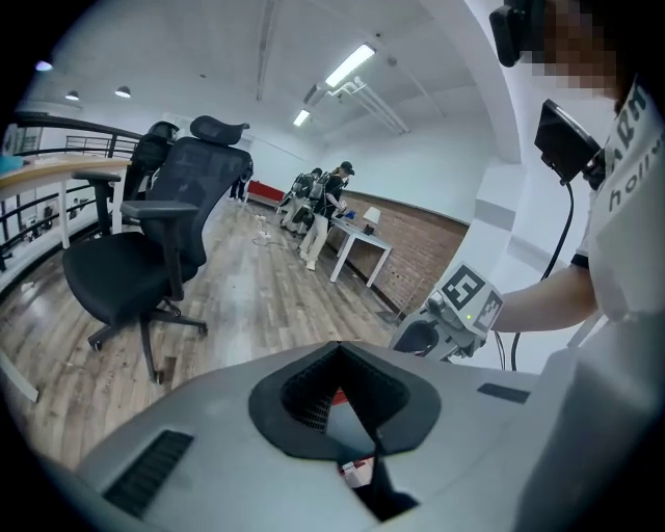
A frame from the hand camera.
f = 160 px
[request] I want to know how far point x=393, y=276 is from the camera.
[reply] 88.0 inches
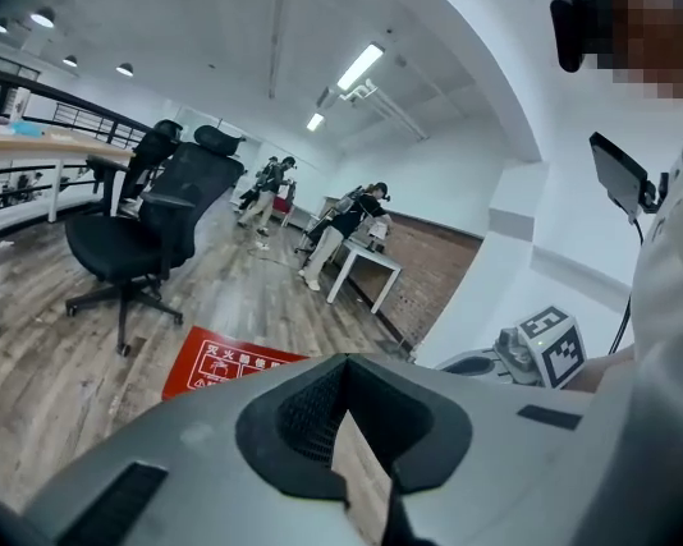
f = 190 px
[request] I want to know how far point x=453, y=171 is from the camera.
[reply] 79.9 inches
